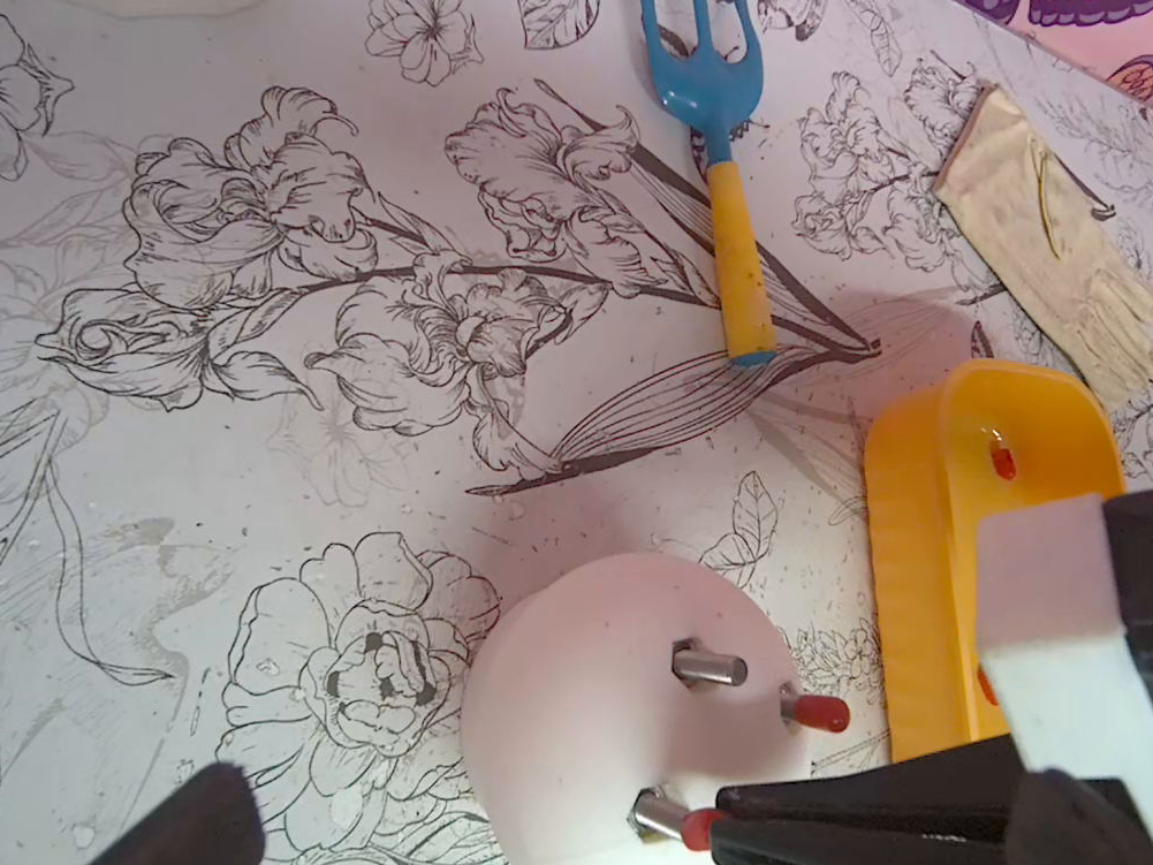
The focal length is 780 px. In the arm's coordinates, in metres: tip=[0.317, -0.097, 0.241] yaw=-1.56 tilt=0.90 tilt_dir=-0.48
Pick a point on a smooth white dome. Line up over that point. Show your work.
Smooth white dome: at (576, 735)
Going straight down, the gripper lands at: (323, 691)
Gap right in the image ≈ 0.056 m
Gap up in the image ≈ -0.008 m
Image right, in the arm's axes = (cos(yaw), sin(yaw)) = (cos(-1.56), sin(-1.56)) = (0.011, -1.000)
Image up, in the arm's axes = (-sin(yaw), cos(yaw)) = (1.000, 0.011)
Move = gap right × image right + gap up × image up = 0.056 × (0.011, -1.000) + (-0.008) × (1.000, 0.011) = (-0.007, -0.056) m
Goal = tip + move = (0.317, -0.097) + (-0.007, -0.056) = (0.310, -0.153) m
Distance to move = √((-0.007)² + (-0.056)²) = 0.056 m
Already lined up (within 0.02 m)? 0.056 ≥ 0.02, so no
